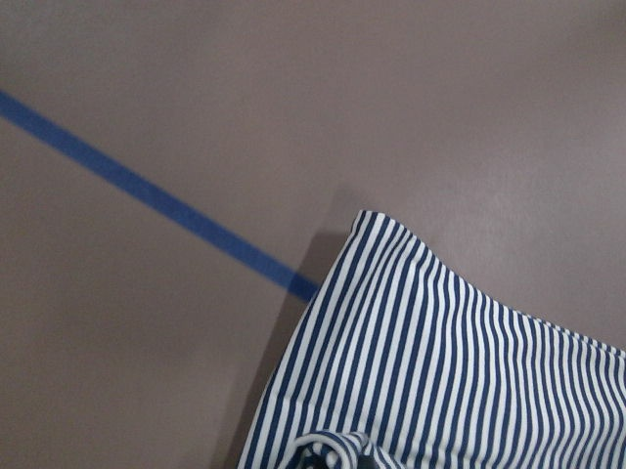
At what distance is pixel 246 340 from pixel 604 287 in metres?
0.208

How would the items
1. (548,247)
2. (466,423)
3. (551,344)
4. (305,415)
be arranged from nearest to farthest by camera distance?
(305,415) → (466,423) → (551,344) → (548,247)

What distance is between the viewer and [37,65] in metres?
0.211

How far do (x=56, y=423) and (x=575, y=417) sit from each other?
0.239 meters

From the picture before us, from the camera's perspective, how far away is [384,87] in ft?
0.849

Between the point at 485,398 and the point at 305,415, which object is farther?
the point at 485,398

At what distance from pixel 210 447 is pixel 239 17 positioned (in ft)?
0.704

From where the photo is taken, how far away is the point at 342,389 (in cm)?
19.4

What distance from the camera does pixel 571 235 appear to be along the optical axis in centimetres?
26.7

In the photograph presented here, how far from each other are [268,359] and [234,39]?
0.166 metres

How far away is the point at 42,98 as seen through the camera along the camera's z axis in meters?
0.208

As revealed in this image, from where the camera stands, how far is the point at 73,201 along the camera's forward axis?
200 millimetres

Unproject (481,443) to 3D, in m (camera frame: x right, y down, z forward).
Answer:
(0.078, 0.095, 0.210)

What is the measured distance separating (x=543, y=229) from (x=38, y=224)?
0.259m

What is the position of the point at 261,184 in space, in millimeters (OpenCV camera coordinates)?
(-26, -26, 225)

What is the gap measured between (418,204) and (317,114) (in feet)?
0.238

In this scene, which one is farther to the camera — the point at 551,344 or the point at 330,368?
the point at 551,344

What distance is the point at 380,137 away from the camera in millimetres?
250

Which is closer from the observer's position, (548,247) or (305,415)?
(305,415)

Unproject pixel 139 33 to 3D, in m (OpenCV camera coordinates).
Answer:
(-0.087, -0.102, 0.228)

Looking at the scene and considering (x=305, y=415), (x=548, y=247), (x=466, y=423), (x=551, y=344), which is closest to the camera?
(x=305, y=415)

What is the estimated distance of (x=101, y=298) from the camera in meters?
0.193

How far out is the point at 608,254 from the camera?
0.270 metres
